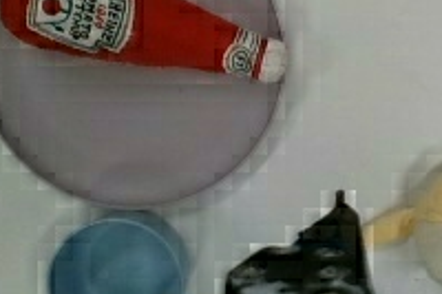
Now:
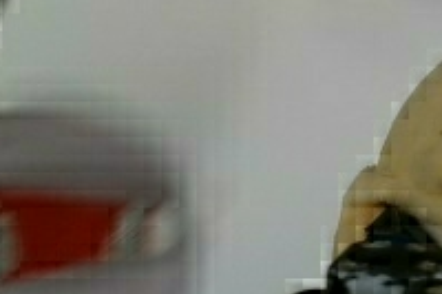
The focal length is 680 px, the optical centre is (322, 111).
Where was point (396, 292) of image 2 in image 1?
on the gripper
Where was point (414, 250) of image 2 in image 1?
on the gripper
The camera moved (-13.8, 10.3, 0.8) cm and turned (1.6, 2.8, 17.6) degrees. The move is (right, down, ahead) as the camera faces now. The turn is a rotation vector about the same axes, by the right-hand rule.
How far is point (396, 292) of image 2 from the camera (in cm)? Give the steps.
In image 1: it moves with the camera, so can't triangulate
Depth by eye ~ 11.3 cm
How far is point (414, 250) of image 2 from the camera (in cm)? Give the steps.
In image 1: it moves with the camera, so can't triangulate
Depth by eye ~ 13.5 cm
